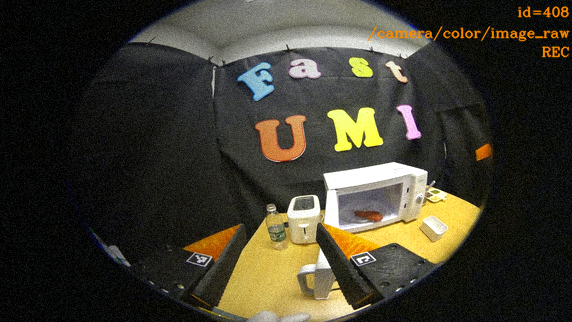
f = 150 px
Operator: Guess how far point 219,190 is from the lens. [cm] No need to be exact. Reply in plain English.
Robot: The depth of point 219,190 is 76 centimetres.
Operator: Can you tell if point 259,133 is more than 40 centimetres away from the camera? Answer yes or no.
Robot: Yes
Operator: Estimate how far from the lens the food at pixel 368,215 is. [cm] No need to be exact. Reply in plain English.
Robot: The food at pixel 368,215 sits 47 centimetres from the camera.
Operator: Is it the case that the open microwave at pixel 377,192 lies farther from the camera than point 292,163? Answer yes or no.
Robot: No
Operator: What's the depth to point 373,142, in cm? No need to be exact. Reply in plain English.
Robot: The scene depth at point 373,142 is 78 centimetres.
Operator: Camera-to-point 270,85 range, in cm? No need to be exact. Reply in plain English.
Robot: The distance from the camera to point 270,85 comes out to 82 centimetres.
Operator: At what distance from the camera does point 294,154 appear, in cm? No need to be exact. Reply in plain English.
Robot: Point 294,154 is at a depth of 83 centimetres.
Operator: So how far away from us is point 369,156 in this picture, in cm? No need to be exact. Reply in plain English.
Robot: The camera is separated from point 369,156 by 78 centimetres.
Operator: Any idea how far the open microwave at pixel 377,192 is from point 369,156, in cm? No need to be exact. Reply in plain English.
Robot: The distance separating the open microwave at pixel 377,192 and point 369,156 is roughly 31 centimetres.
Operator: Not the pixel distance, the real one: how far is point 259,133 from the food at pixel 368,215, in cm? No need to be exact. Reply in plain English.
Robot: A straight line from point 259,133 to the food at pixel 368,215 would be 76 centimetres long.
